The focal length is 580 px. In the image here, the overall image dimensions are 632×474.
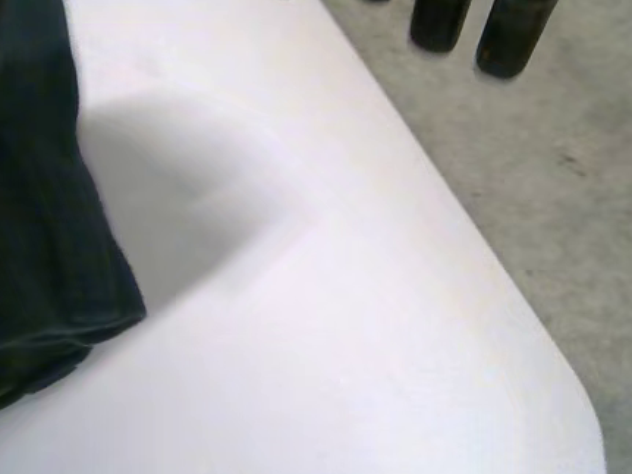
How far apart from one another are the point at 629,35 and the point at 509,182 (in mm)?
164

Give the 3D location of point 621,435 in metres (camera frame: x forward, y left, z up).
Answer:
(0.640, -0.314, -0.204)

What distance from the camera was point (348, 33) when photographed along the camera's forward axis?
0.589 metres

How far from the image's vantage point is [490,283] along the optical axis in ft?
1.793

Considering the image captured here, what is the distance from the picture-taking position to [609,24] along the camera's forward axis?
0.510 meters

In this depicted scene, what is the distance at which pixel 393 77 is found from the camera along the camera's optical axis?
0.589 m

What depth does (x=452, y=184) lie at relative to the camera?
0.608m

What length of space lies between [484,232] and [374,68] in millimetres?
204

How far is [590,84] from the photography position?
1.744 ft

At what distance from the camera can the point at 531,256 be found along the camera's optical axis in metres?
0.607

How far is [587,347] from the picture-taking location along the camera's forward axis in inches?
24.38

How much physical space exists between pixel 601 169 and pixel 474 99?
13.2 centimetres

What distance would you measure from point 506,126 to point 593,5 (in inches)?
4.99

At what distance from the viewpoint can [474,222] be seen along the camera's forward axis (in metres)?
0.615

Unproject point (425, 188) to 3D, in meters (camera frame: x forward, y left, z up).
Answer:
(0.537, -0.100, 0.045)

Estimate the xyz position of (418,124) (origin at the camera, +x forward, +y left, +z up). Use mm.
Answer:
(597, -105, 116)
